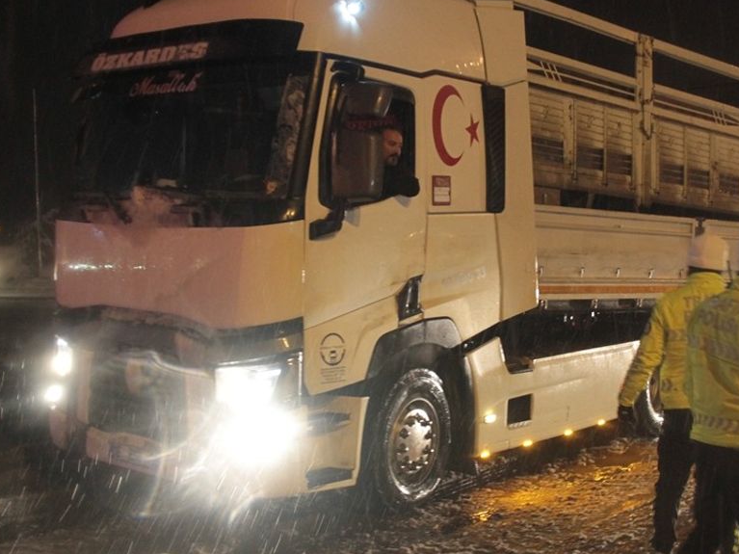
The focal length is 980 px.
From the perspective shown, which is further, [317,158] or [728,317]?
[317,158]

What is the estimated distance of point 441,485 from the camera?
7.28 meters

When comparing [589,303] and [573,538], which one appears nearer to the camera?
[573,538]

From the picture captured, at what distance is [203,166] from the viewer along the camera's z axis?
5879mm

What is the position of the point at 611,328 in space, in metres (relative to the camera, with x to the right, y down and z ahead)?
(2.06, 0.43, 8.27)

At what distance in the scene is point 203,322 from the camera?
5.56 m

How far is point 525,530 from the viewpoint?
241 inches

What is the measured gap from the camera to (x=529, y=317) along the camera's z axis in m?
7.33

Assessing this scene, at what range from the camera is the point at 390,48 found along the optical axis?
6.21 meters

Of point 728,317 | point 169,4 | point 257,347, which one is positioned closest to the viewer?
point 728,317

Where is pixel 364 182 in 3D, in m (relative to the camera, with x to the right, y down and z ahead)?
(-0.03, -0.55, 5.69)

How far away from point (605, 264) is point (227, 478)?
374cm

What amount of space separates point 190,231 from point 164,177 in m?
0.56

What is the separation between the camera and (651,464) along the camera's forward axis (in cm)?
805

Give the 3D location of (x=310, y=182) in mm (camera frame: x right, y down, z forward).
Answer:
(-333, -537, 5615)

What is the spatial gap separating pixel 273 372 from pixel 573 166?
13.7 ft

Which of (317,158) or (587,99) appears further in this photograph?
(587,99)

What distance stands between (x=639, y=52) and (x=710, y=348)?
5969mm

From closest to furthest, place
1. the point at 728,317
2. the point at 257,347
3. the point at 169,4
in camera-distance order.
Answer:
1. the point at 728,317
2. the point at 257,347
3. the point at 169,4

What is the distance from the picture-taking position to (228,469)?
557 cm

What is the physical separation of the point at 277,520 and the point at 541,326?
8.37 ft

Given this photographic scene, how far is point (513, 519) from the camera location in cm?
638

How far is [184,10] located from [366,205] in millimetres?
1837
